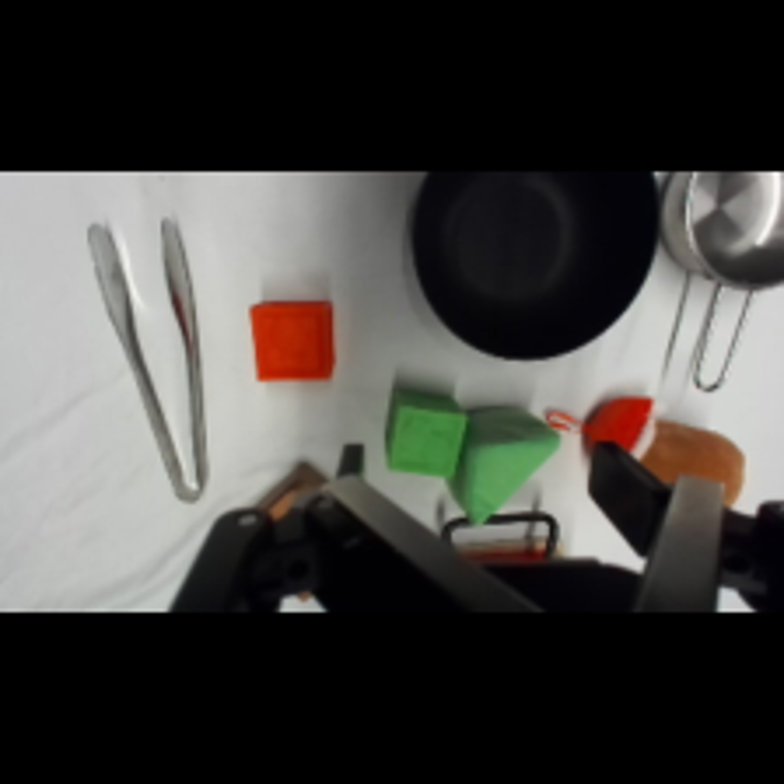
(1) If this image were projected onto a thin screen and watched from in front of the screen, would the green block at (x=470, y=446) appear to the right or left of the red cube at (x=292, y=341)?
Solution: right
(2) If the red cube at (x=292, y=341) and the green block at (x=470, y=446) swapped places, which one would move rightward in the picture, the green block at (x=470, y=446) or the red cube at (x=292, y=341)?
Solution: the red cube
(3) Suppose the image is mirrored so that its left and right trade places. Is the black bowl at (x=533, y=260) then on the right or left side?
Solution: left
